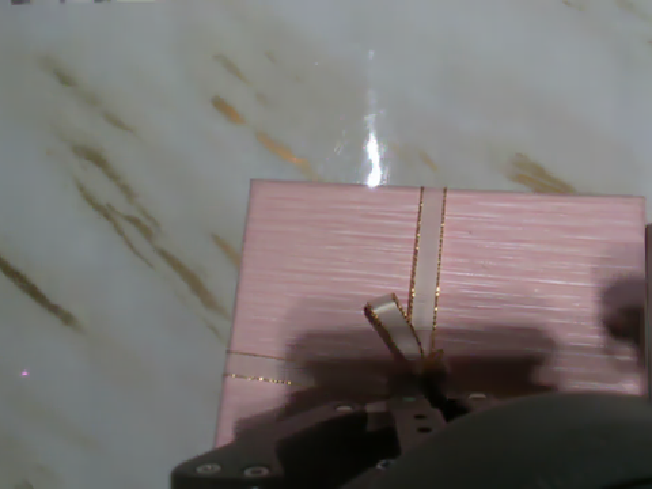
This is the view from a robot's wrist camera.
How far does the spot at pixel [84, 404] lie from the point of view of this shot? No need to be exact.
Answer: It's 12 inches away.
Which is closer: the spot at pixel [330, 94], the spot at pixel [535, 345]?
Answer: I'd say the spot at pixel [535, 345].
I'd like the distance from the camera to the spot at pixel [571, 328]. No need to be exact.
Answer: It's 7 inches away.
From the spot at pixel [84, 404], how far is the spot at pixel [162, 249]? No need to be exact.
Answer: approx 3 inches
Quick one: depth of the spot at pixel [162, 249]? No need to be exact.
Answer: 12 inches.
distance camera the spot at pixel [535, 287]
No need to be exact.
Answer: Maybe 7 inches.
